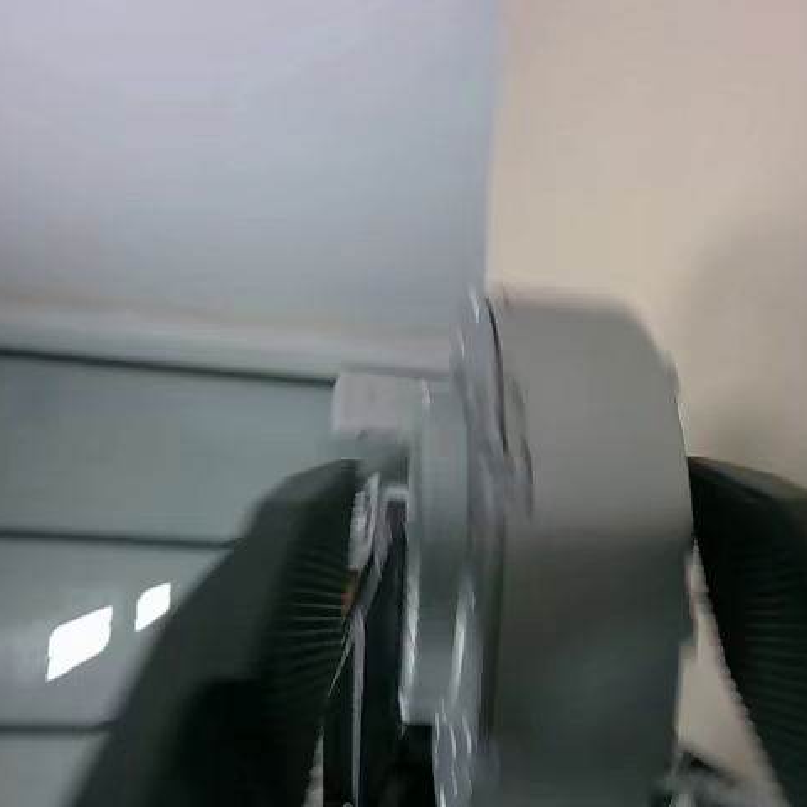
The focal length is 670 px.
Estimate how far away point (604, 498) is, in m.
0.084
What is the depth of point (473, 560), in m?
0.086
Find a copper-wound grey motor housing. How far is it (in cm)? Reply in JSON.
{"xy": [547, 622], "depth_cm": 8.0}
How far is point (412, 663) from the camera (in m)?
0.097
